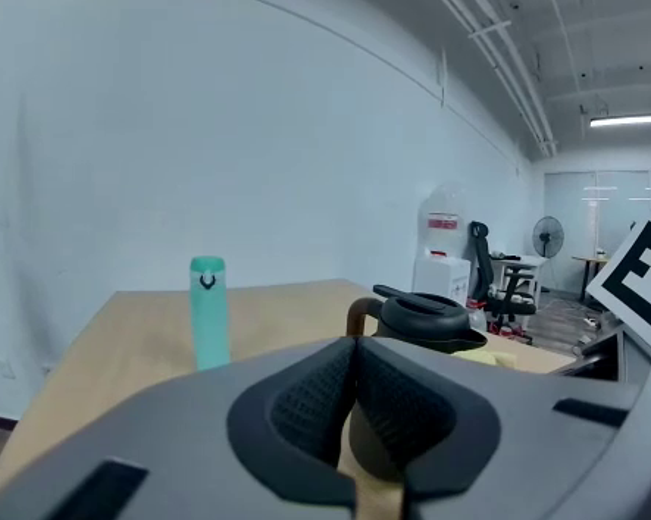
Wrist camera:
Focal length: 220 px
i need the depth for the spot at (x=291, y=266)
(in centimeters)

108.7

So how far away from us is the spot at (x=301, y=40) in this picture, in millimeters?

882

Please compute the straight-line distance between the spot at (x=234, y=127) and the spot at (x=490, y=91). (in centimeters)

334.2

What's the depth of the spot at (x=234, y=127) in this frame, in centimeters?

84.9

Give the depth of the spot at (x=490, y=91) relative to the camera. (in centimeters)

202.2

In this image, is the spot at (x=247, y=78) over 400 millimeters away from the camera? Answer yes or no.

yes

